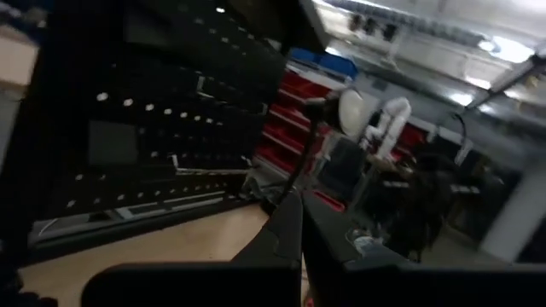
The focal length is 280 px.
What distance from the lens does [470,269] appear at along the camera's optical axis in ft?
0.116

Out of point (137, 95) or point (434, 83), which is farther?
point (434, 83)

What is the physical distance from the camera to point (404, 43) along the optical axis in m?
3.877

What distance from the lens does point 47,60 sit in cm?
23.8

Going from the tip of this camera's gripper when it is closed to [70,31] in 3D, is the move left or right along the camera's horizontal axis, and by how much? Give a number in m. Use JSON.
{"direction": "left", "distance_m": 0.193}

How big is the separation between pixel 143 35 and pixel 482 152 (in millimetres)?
5187

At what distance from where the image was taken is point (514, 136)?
4.112 m

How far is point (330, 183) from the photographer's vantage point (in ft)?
12.582

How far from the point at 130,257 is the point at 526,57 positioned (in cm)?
412.3

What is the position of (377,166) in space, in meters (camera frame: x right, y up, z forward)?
(1.008, -0.103, 2.711)

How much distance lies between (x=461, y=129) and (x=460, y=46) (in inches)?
47.95

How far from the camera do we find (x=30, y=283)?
264 mm

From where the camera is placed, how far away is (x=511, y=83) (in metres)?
3.283

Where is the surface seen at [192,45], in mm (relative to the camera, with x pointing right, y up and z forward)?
(-110, 148, 367)

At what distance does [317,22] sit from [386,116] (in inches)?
91.07

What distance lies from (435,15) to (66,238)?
12.243ft

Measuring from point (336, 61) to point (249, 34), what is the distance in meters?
3.436

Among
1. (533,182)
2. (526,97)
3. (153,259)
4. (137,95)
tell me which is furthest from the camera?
(533,182)

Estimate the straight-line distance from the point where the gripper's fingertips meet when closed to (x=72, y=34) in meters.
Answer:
0.269

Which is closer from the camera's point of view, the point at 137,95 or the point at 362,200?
the point at 137,95

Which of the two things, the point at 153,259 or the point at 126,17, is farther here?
the point at 153,259

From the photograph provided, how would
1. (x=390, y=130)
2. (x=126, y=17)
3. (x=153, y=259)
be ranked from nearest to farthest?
(x=126, y=17) < (x=153, y=259) < (x=390, y=130)

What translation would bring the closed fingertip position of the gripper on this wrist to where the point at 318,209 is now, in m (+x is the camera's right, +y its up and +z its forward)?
(0.004, 0.002, -0.023)

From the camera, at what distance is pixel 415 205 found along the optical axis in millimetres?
608

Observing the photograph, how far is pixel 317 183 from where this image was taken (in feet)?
12.878

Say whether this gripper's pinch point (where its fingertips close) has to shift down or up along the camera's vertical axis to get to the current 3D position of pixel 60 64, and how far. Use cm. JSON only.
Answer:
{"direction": "up", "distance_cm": 10.2}

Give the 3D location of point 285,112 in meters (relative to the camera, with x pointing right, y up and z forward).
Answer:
(0.146, 0.602, 3.859)
